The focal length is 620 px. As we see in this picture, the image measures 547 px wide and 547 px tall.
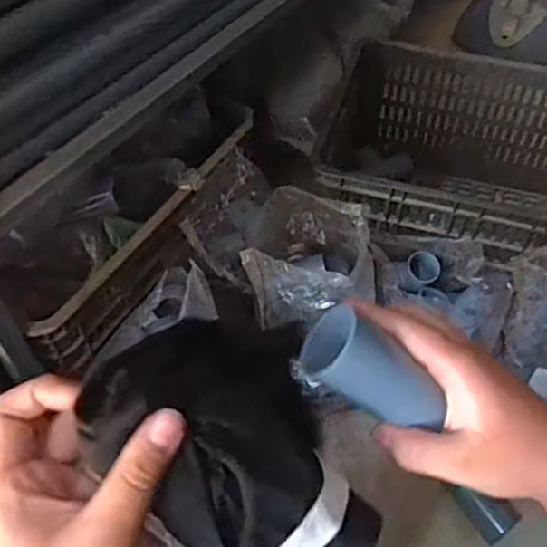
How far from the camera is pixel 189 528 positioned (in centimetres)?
31.2

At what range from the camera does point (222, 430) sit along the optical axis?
1.037 feet

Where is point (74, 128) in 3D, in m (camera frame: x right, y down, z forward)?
(-0.209, -0.155, 0.663)

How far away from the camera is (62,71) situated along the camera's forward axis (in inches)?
25.49

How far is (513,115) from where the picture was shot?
1060 millimetres

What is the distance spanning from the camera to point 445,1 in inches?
67.75

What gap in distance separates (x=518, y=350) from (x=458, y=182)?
462mm

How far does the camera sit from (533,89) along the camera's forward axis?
1.001 meters

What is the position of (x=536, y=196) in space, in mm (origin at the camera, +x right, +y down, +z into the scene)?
(502, -145, 1136)

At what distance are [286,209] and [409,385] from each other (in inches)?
21.39

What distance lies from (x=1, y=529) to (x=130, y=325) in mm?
536

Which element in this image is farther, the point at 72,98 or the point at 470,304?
the point at 470,304

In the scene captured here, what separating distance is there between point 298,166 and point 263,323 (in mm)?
320

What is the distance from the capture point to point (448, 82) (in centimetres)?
105.0

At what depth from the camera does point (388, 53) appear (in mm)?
1032

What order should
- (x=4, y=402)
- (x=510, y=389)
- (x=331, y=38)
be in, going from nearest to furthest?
1. (x=4, y=402)
2. (x=510, y=389)
3. (x=331, y=38)

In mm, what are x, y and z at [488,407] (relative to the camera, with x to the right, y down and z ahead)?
(128, 79, 368)

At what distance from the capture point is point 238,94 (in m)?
0.995

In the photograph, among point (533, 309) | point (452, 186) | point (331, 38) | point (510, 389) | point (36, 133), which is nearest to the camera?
point (510, 389)

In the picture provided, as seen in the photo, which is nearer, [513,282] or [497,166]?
[513,282]

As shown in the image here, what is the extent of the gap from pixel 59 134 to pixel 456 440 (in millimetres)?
498

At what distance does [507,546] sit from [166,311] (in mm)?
511

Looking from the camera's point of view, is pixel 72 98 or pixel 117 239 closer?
pixel 72 98
